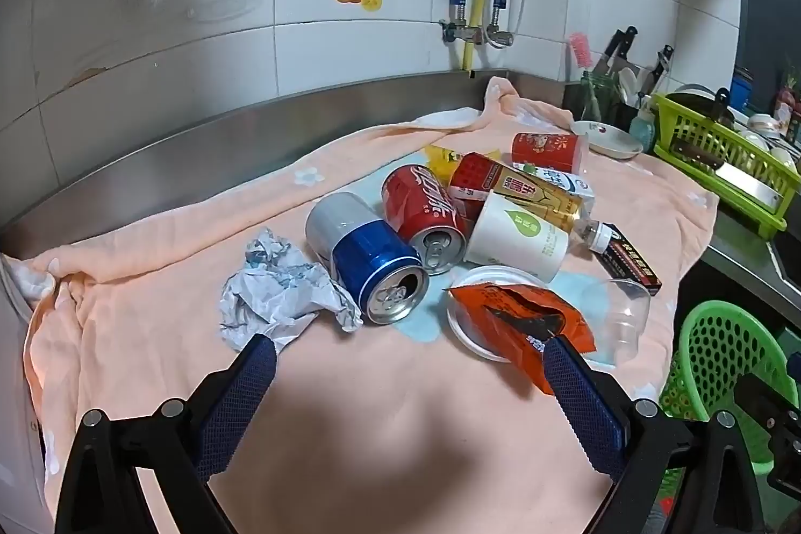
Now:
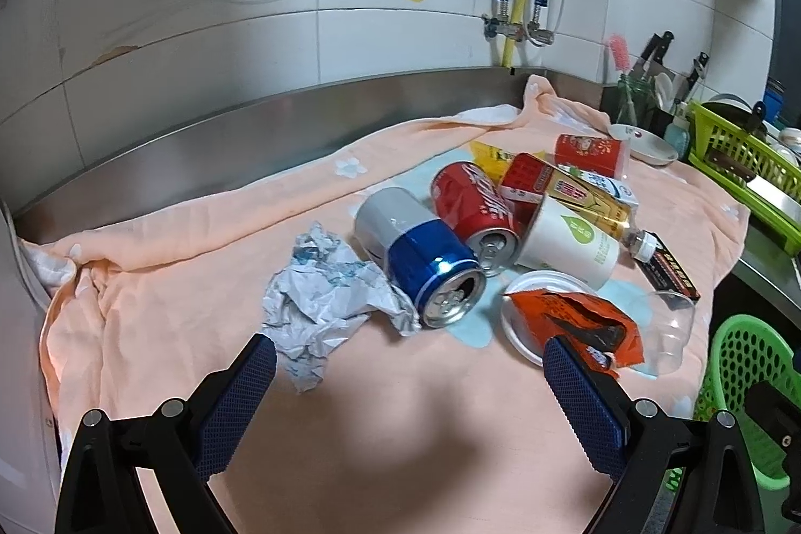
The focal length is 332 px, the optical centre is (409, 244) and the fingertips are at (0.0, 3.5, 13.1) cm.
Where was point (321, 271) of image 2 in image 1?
[272, 273]
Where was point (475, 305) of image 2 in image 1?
[421, 301]
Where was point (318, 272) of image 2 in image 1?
[269, 275]
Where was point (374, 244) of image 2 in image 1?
[322, 247]
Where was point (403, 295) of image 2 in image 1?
[344, 293]
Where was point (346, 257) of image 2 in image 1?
[296, 261]
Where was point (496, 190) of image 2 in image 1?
[444, 190]
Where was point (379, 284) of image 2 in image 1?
[323, 283]
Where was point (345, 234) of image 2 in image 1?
[300, 240]
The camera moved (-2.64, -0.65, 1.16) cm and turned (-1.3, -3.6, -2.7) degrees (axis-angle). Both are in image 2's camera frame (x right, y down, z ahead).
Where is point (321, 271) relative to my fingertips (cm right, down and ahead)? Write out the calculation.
In image 1: (272, 273)
Lens distortion: too large to triangulate
Depth: about 22.3 cm
Right of the camera = (x - centre x) * depth / focal length = (321 - 409) * 22.3 / 332 = -5.9 cm
Down from the camera = (y - centre y) * depth / focal length = (271 - 244) * 22.3 / 332 = 1.8 cm
Offset = (right, down, depth) - fingertips = (-5.9, 1.8, 22.3) - (0.0, 3.5, 13.1) = (-5.9, -1.7, 9.2) cm
Would closing now pinch that exact spot? no
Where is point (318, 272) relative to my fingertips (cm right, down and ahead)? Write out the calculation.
In image 1: (269, 275)
Lens distortion: too large to triangulate
Depth: about 22.1 cm
Right of the camera: about -6.2 cm
Down from the camera: about 2.0 cm
Offset = (right, down, depth) - fingertips = (-6.2, 2.0, 22.1) - (0.0, 3.5, 13.1) = (-6.2, -1.5, 9.0) cm
Would closing now pinch that exact spot? no
